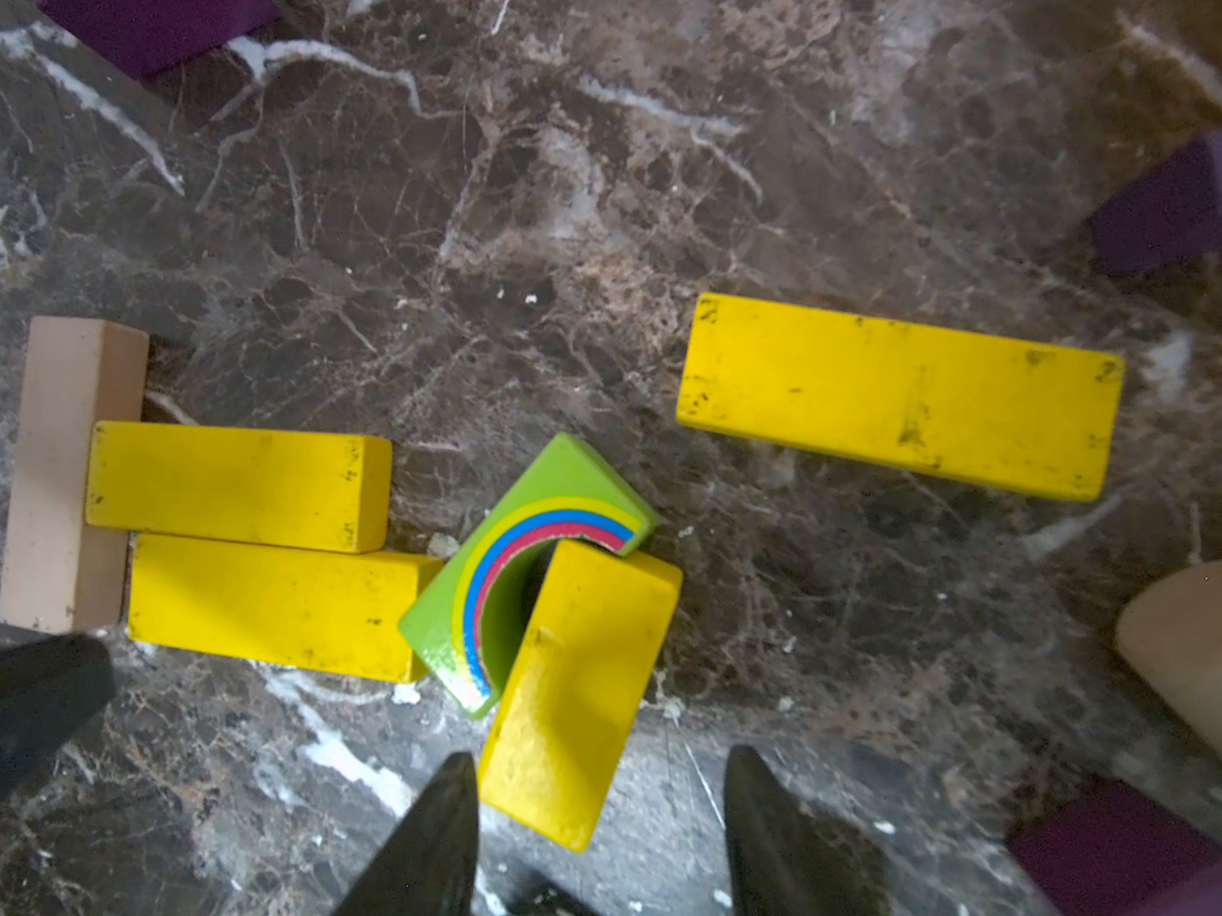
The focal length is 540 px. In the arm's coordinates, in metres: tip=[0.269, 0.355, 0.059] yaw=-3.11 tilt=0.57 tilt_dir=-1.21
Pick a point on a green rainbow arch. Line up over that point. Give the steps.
Green rainbow arch: at (525, 510)
Spot straight below the gripper: (621, 729)
Offset right in the picture ~ -0.022 m
Offset up in the picture ~ 0.044 m
Picture right, in the arm's axes = (cos(yaw), sin(yaw)) = (cos(-3.11), sin(-3.11)) = (-1.000, -0.032)
Picture up, in the arm's axes = (-sin(yaw), cos(yaw)) = (0.032, -1.000)
Move = offset right * picture right + offset up * picture up = -0.022 * (-1.000, -0.032) + 0.044 * (0.032, -1.000) = (0.023, -0.043) m
New position = tip + move = (0.269, 0.355) + (0.023, -0.043) = (0.292, 0.312) m
Distance to move = sqrt(0.023**2 + (-0.043)**2) = 0.049 m
Lined up already (within 0.02 m)? 0.049 >= 0.02, so no
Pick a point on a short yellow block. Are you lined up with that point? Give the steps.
Short yellow block: at (581, 685)
Spot straight below the gripper: (621, 729)
Offset right in the picture ~ -0.009 m
Offset up in the picture ~ 0.008 m
Picture right, in the arm's axes = (cos(yaw), sin(yaw)) = (cos(-3.11), sin(-3.11)) = (-1.000, -0.032)
Picture up, in the arm's axes = (-sin(yaw), cos(yaw)) = (0.032, -1.000)
Move = offset right * picture right + offset up * picture up = -0.009 * (-1.000, -0.032) + 0.008 * (0.032, -1.000) = (0.009, -0.008) m
New position = tip + move = (0.269, 0.355) + (0.009, -0.008) = (0.278, 0.347) m
Distance to move = sqrt(0.009**2 + (-0.008)**2) = 0.012 m
Lined up (within 0.02 m)? 0.012 < 0.02, so yes
